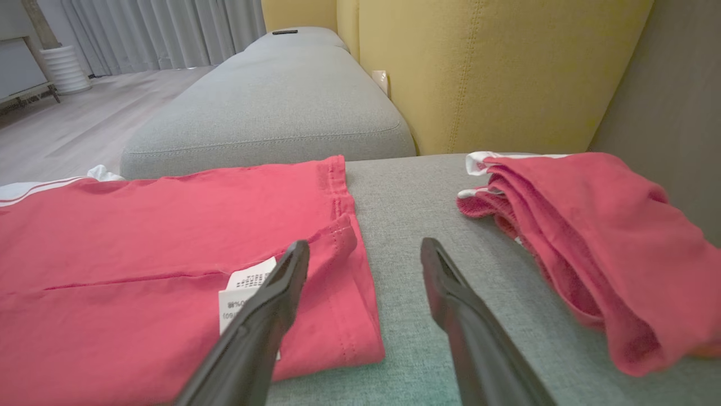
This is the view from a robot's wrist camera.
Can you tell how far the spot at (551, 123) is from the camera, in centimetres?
45.7 cm.

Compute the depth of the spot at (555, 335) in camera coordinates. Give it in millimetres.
144 mm.

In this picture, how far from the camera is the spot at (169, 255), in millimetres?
183 mm.

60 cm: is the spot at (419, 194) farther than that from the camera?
No.

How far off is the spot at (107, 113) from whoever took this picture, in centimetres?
180.9 cm.

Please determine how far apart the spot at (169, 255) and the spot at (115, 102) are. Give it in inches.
105.7 in.

